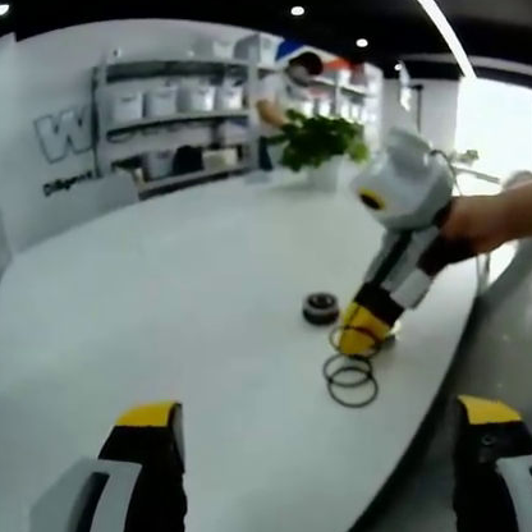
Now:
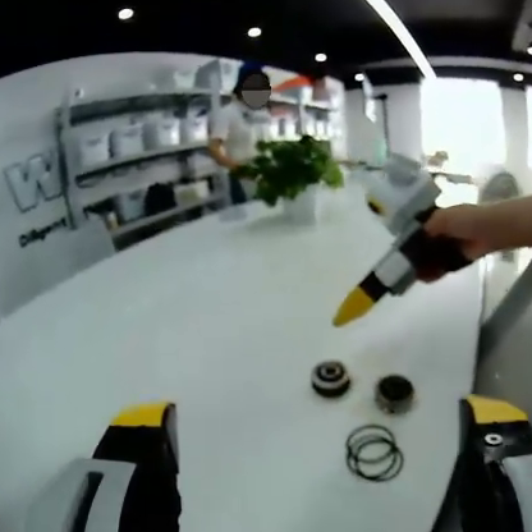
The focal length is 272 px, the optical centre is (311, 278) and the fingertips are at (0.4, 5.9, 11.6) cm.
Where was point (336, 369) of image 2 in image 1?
[327, 299]
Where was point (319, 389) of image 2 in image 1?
[308, 315]
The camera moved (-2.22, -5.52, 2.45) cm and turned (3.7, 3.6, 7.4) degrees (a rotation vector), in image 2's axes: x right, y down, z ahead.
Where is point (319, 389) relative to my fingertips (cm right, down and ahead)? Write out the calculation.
In image 1: (308, 315)
Lens distortion: too large to triangulate
Estimated depth ≈ 27.1 cm
Right of the camera ≈ 0.8 cm
Down from the camera ≈ 11.8 cm
From the fingertips = (right, down, depth) - fingertips = (0.8, 11.8, 27.1) - (0.4, 5.9, 11.6) = (0.4, 5.9, 15.5) cm
Would closing now pinch that exact spot? no
